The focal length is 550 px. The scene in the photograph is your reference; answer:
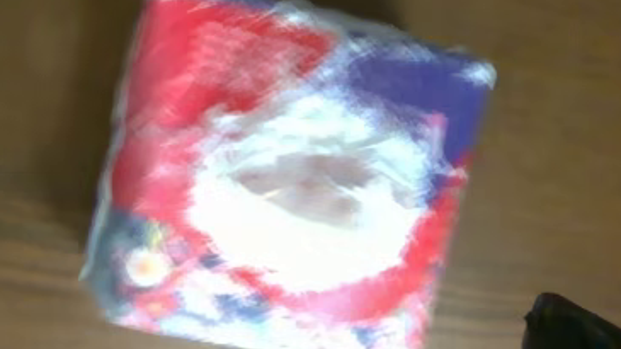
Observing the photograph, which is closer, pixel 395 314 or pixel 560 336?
pixel 560 336

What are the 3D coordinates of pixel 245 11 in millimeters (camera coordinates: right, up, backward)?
(-20, 52, -170)

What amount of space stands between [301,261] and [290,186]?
2.7cm

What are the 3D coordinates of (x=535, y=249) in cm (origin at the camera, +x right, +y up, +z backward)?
(11.5, -3.8, -30.8)

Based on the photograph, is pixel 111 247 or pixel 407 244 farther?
pixel 407 244

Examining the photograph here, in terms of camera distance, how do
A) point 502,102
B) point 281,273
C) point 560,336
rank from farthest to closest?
point 502,102 → point 281,273 → point 560,336

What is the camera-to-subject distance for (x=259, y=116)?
6.94 inches

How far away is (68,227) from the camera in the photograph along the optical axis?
0.22m

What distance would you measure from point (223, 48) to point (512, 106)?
17.5 cm

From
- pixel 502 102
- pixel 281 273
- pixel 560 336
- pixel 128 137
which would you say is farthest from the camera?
pixel 502 102

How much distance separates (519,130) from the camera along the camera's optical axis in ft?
0.96

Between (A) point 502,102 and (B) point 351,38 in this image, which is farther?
(A) point 502,102

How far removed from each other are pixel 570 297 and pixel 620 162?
0.252 ft

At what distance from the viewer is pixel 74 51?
0.686ft

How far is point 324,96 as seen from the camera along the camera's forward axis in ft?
0.60

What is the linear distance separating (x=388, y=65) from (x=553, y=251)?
6.94 inches

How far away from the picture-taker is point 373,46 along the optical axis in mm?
188

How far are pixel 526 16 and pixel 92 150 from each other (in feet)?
0.71

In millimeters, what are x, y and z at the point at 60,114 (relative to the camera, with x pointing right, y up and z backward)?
(-101, 24, -211)

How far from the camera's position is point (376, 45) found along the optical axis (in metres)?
0.19

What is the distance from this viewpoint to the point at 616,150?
0.32 meters

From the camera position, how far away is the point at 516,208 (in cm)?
30.0

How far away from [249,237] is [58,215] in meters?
0.09
